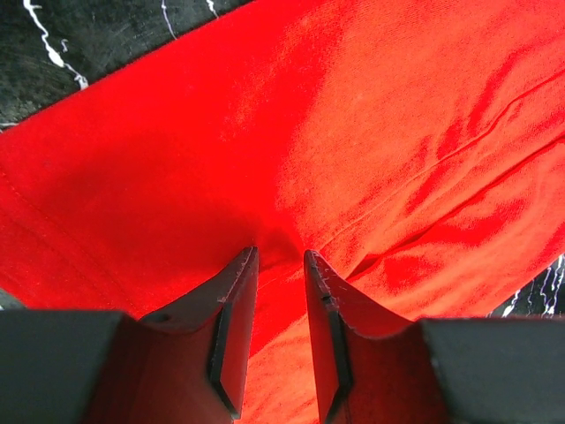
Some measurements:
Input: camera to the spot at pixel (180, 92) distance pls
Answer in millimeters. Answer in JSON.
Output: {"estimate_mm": 117}
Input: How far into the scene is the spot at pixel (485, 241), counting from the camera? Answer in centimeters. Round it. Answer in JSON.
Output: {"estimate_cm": 21}
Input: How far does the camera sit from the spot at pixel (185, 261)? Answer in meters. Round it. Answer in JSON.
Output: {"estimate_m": 0.14}
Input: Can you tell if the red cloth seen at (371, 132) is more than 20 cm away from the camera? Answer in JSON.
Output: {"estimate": false}
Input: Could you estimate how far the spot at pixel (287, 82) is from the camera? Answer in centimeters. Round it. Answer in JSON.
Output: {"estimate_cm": 13}
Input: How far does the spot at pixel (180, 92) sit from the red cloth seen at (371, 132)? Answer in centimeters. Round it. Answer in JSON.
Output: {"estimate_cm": 8}
